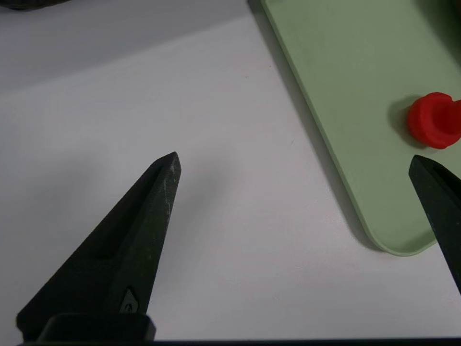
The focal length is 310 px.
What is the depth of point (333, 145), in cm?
24.5
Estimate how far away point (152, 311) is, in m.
0.208
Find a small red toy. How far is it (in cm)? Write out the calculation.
Pixel: (443, 118)
Edge pixels: (438, 148), (450, 97)
Size in the image = sqrt((450 - 438)^2 + (148 - 97)^2) = 52 px
Real size ≈ 4.2 cm
Depth = focal length * real size / size in the image = 310 * 4.2 / 52 = 25.0 cm
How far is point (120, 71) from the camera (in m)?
0.222
